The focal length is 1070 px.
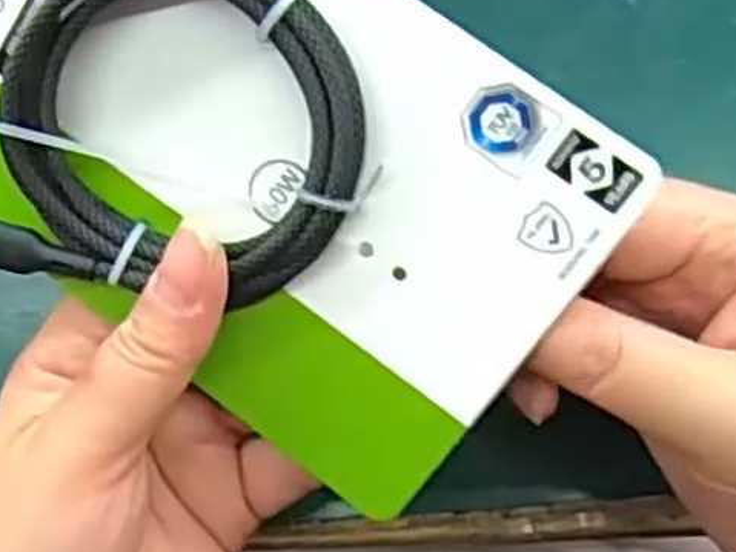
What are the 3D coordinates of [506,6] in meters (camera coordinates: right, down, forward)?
(0.040, -0.079, 0.318)

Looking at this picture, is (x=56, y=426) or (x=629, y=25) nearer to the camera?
(x=56, y=426)

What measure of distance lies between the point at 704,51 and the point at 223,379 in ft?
0.560

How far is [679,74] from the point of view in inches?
12.53

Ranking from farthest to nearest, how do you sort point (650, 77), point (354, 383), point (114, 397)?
1. point (650, 77)
2. point (354, 383)
3. point (114, 397)

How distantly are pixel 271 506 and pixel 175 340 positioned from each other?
6.3 cm

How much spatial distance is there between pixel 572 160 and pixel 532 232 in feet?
0.056

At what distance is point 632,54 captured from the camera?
31.9 centimetres

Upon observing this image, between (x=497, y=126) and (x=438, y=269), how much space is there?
0.109 feet

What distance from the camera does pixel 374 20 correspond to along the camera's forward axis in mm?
223

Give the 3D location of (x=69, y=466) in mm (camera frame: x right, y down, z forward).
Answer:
(-62, 40, 220)

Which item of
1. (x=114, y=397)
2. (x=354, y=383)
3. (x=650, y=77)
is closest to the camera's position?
(x=114, y=397)

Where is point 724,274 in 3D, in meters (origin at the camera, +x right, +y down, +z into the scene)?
(0.075, -0.001, 0.240)

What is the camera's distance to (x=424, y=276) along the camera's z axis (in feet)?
0.773

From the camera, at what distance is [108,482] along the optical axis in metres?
0.224

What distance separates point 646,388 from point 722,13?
0.141m

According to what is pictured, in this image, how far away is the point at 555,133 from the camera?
223 millimetres

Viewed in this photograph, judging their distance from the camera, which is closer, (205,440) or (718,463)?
(718,463)

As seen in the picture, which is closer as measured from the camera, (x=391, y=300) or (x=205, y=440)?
(x=391, y=300)

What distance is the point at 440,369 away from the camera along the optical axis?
0.239 m

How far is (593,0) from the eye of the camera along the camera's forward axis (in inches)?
12.58

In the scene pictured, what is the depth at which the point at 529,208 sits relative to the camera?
0.746ft
